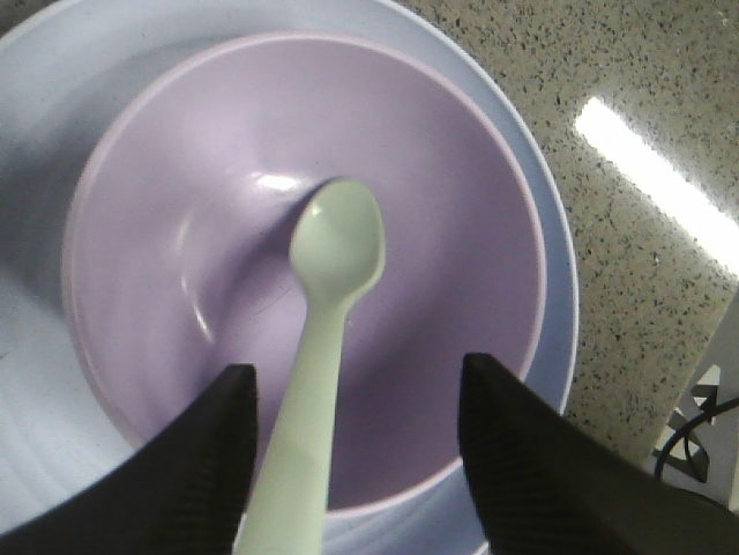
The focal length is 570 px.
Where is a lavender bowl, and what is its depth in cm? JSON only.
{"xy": [199, 182], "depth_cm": 18.9}
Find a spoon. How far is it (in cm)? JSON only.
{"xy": [337, 245], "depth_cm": 20.3}
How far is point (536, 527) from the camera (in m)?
0.08
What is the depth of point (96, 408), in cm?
17.9
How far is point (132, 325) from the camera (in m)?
0.15
